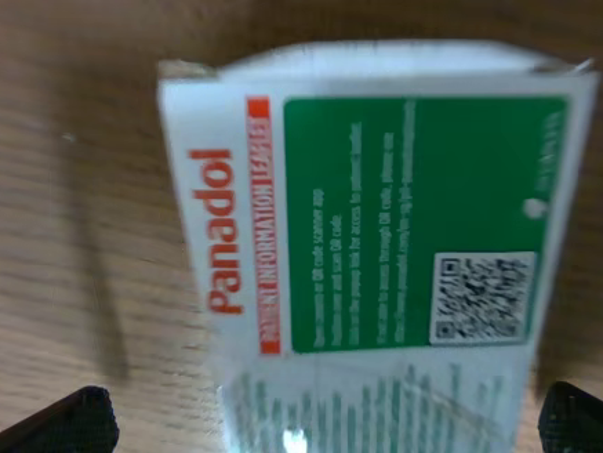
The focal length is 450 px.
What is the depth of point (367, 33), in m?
0.076
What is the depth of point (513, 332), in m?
0.061
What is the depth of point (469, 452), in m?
0.067
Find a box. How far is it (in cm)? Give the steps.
Position in the image: (376, 156)
Opposite edges: (193, 269), (555, 269)
Span in the image = 555 - 193 = 362 px
Physical span ~ 4.7 cm
Depth = focal length * physical span / span in the image = 450 * 4.7 / 362 = 5.8 cm
